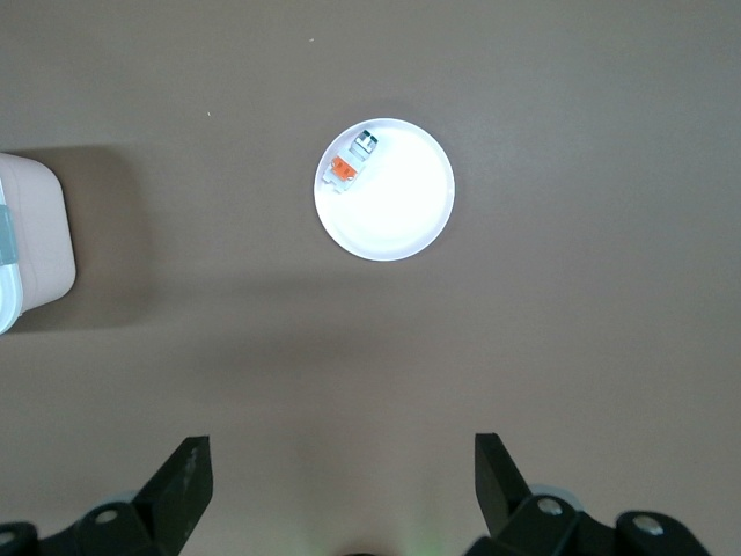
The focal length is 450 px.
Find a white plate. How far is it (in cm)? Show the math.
Position in the image: (395, 209)
Edge pixels: (384, 118), (384, 260)
Size in the image = 260 - 118 = 142 px
Actual size: about 18.5 cm
Depth = focal length * actual size / size in the image = 450 * 18.5 / 142 = 58.6 cm
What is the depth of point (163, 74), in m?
0.59
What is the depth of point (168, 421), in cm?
67.7
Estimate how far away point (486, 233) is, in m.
0.61
